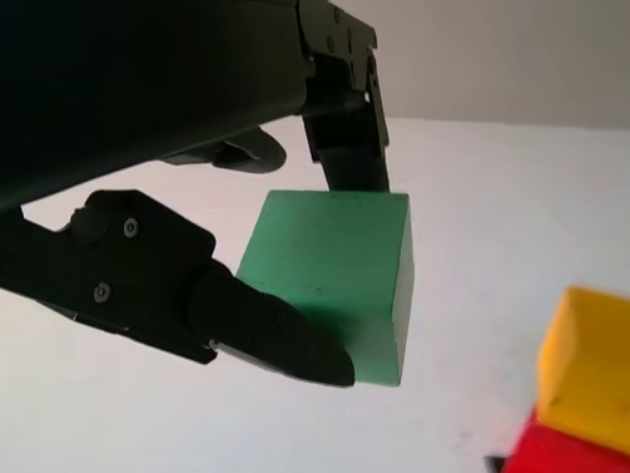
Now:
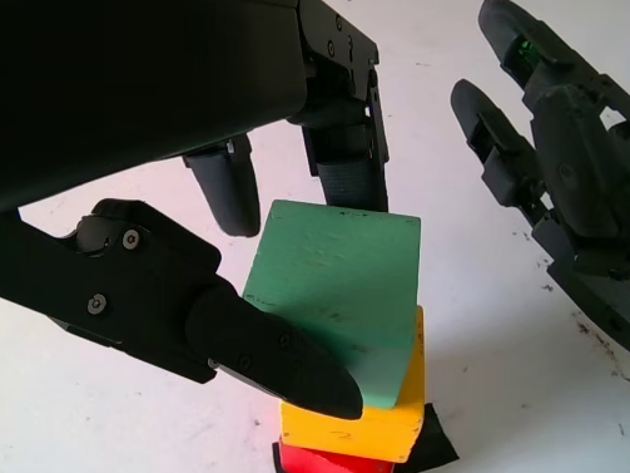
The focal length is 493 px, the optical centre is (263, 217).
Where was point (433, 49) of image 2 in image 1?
[586, 180]
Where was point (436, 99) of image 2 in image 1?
[595, 216]
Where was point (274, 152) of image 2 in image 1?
[447, 224]
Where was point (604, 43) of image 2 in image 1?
out of view
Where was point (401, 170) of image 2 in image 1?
[570, 261]
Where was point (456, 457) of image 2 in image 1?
out of view
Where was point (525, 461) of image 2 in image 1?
out of view
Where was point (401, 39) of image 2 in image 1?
[554, 167]
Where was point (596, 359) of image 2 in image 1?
out of view
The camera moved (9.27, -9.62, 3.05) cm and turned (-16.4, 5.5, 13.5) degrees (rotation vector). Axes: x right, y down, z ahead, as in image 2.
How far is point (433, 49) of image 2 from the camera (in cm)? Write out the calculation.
Match in image 1: (586, 180)
Lens distortion: small
Corrected for the turn = (586, 180) rotated by (16.4, -5.5, -13.5) degrees = (512, -35)
Shift in y = -35 - 49 = -84 px
Pixels from centre = -35 - 217 = -252 px
Depth = (focal length × move down - pixels from centre × move ahead) / shift = (493 × (-9.62) - (-252) × 3.05) / (-84) = (-4742.66 - (-768.6)) / (-84) = -3974.06 / (-84) = 47.3 cm
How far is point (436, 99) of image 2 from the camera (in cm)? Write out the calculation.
Match in image 1: (595, 216)
Lens distortion: small
Corrected for the turn = (595, 216) rotated by (16.4, -5.5, -13.5) degrees = (523, 2)
Shift in y = 2 - 99 = -97 px
Pixels from centre = 2 - 217 = -215 px
Depth = (focal length × move down - pixels from centre × move ahead) / shift = (493 × (-9.62) - (-215) × 3.05) / (-97) = (-4742.66 - (-655.75)) / (-97) = -4086.91 / (-97) = 42.1 cm
